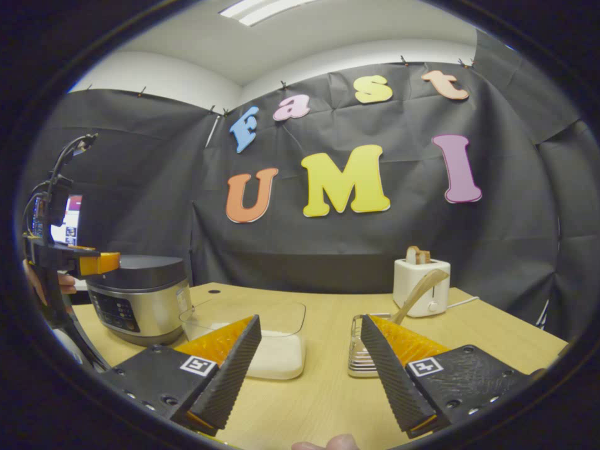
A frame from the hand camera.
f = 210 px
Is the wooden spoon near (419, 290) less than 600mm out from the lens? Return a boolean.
True
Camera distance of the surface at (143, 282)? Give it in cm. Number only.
28.0
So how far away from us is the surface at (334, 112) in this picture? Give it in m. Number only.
0.869
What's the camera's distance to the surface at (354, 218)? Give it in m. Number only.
0.779
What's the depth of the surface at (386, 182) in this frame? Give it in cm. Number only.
72.7
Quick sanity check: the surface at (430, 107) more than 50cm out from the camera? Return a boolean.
True
